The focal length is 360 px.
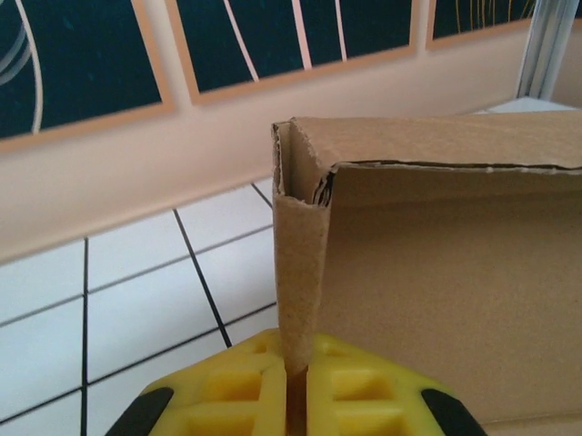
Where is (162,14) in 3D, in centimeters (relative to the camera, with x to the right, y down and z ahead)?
(-13.1, -21.1, 36.7)

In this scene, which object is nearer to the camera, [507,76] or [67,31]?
[67,31]

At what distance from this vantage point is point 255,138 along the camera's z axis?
1.547ft

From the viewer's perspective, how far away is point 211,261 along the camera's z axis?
341 mm

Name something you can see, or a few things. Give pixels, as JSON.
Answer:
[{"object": "brown cardboard paper box", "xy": [436, 263]}]

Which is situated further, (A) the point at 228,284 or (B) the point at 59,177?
(B) the point at 59,177

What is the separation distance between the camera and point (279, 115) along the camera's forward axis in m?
0.472

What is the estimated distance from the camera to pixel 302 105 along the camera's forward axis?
48.0 centimetres

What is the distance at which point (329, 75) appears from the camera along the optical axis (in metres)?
0.477

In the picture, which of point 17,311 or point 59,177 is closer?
point 17,311

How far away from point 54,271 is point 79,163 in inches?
4.78

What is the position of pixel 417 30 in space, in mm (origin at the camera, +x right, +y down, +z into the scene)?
(181, -267, 502)

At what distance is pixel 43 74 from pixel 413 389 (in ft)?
1.389

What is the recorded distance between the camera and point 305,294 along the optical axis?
6.2 centimetres

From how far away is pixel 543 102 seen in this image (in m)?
0.573

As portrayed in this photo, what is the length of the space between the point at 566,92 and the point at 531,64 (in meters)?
0.073

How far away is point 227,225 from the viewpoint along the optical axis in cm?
38.5

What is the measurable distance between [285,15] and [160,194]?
0.262m
